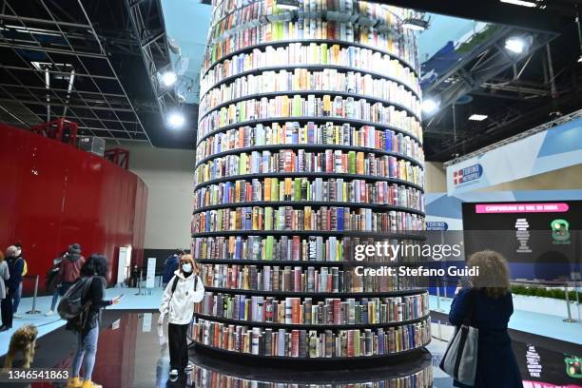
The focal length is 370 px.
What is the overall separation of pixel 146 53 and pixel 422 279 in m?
8.07

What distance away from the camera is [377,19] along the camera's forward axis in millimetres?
4996

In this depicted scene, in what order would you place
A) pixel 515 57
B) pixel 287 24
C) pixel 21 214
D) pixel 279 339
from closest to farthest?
pixel 279 339 < pixel 287 24 < pixel 515 57 < pixel 21 214

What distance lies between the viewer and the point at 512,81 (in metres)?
9.49

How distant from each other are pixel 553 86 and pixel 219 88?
31.1ft

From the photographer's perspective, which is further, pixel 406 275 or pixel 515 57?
pixel 515 57

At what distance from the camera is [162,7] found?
808cm

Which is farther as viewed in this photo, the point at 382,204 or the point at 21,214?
the point at 21,214

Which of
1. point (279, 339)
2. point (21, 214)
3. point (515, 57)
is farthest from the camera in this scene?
point (21, 214)

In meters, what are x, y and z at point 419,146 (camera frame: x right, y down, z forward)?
(1.90, -0.70, 5.43)

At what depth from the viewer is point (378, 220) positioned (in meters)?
4.56

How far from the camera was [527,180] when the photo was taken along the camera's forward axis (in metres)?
11.1

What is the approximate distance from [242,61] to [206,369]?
3.88 metres

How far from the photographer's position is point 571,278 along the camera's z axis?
805 cm

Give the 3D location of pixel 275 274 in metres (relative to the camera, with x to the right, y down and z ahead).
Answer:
(-0.18, 0.95, 4.32)

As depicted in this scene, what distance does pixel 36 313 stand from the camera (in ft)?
25.8

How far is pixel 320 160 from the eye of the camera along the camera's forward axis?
4508mm

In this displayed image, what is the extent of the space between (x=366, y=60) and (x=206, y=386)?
14.1 feet

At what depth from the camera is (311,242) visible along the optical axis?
14.2 feet

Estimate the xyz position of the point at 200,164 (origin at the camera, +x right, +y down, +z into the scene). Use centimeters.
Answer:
(-134, -43, 543)

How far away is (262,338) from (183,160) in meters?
14.2

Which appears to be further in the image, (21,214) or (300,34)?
(21,214)

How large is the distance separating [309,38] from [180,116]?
8.36 meters
